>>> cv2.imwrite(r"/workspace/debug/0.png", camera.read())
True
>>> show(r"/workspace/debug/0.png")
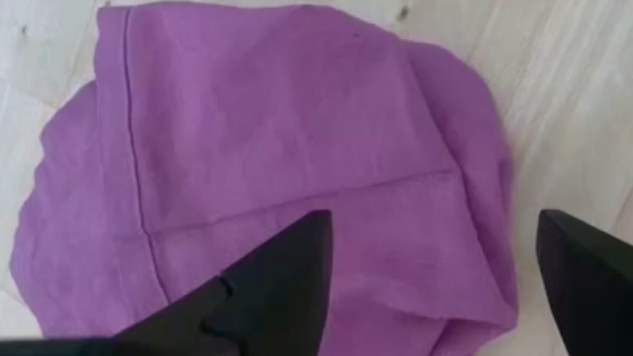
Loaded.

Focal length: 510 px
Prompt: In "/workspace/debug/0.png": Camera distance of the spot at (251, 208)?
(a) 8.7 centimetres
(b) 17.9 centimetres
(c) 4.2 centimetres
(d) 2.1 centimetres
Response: (b) 17.9 centimetres

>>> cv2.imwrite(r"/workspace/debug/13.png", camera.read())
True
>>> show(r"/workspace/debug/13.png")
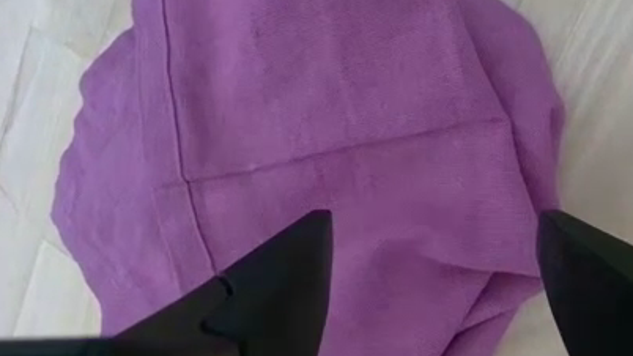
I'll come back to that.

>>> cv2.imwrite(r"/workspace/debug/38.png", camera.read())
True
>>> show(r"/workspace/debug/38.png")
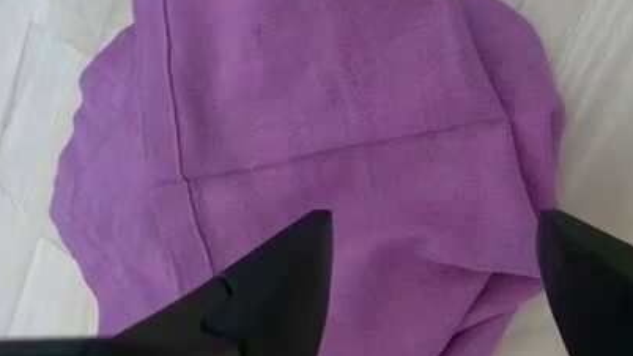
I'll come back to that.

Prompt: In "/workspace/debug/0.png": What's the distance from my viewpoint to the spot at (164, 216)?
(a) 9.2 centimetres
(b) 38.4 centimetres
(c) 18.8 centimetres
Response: (c) 18.8 centimetres

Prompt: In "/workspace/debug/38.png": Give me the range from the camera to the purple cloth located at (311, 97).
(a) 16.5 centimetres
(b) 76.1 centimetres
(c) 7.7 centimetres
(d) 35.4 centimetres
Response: (a) 16.5 centimetres

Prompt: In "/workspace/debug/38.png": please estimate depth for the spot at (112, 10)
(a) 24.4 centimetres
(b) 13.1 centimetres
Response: (a) 24.4 centimetres

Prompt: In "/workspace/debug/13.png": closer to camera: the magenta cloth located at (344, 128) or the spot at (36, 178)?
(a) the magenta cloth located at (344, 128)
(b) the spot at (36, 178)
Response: (a) the magenta cloth located at (344, 128)

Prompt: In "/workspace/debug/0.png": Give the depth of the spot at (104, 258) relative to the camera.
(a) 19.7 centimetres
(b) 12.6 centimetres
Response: (a) 19.7 centimetres

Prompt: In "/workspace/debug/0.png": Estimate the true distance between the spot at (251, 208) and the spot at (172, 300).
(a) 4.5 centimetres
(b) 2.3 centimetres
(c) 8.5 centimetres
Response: (a) 4.5 centimetres

